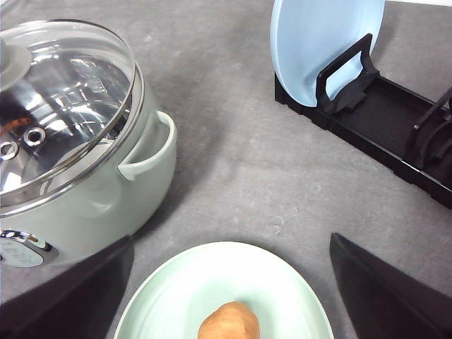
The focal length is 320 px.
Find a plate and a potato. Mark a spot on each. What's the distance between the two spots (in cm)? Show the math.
Plate: at (212, 275), depth ≈ 33.9 cm
Potato: at (233, 321), depth ≈ 26.8 cm
Offset in the image plane ≈ 2.6 cm
Depth offset = 33.9 - 26.8 = 7.1 cm
Total distance = √(offset in the image plane² + depth offset²) = √(2.6² + 7.1²) = 7.6 cm
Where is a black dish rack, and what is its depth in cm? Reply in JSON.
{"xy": [402, 128], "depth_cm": 41.0}
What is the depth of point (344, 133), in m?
0.41
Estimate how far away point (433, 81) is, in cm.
45.9
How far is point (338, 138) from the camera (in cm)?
42.5
